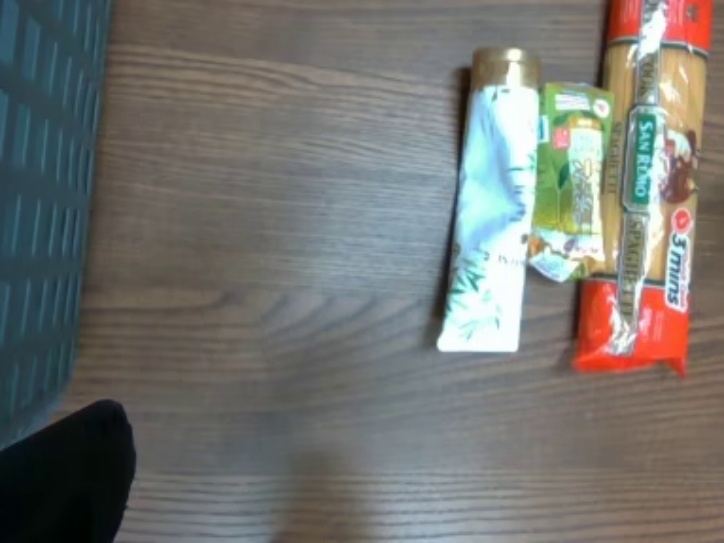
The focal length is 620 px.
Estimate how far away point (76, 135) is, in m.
0.34
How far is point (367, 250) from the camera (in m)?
0.44
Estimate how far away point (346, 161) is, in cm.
44.0
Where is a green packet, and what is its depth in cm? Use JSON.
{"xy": [566, 254], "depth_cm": 41.9}
